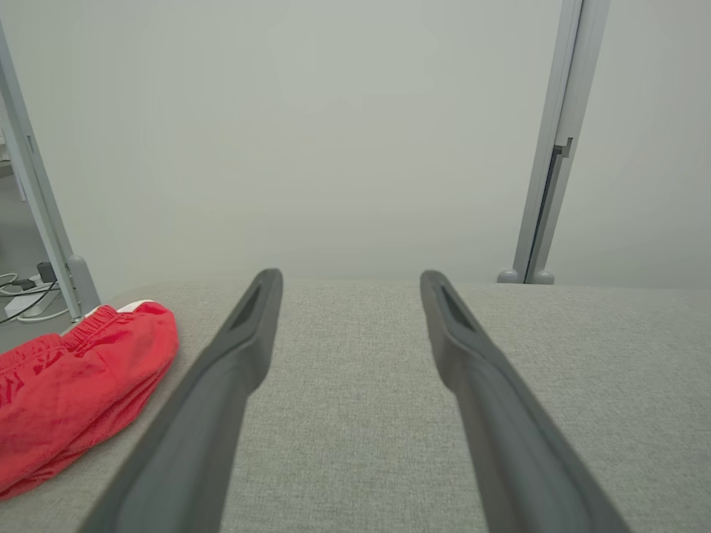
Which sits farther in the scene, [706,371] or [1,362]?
[706,371]

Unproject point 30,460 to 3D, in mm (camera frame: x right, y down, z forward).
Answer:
(-194, 116, 214)

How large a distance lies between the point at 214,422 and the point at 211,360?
1.3 cm

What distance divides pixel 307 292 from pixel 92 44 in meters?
0.608

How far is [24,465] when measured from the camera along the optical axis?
213mm

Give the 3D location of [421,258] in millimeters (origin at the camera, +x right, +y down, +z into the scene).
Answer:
(137, -15, 734)

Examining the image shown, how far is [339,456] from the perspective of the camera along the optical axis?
0.236m

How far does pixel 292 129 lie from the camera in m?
0.645

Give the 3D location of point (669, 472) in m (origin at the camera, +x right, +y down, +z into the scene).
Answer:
(0.195, 0.128, 0.213)

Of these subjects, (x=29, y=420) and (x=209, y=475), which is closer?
(x=209, y=475)

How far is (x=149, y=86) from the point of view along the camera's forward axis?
2.087ft

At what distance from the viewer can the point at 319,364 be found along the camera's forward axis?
0.312 m

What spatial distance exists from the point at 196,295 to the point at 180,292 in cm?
3.0

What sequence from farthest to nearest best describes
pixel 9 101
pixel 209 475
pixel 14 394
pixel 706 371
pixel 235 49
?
pixel 9 101
pixel 235 49
pixel 706 371
pixel 14 394
pixel 209 475

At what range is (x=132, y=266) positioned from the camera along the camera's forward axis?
2.692ft

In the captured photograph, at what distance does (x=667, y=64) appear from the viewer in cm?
53.3

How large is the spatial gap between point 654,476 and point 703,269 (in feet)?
2.297

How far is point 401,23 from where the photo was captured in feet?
1.810

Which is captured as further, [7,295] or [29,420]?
[7,295]

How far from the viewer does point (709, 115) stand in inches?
21.95

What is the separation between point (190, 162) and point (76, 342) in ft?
1.606

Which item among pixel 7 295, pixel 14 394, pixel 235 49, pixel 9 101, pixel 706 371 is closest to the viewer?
pixel 14 394

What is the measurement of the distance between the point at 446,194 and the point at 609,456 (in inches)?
20.18
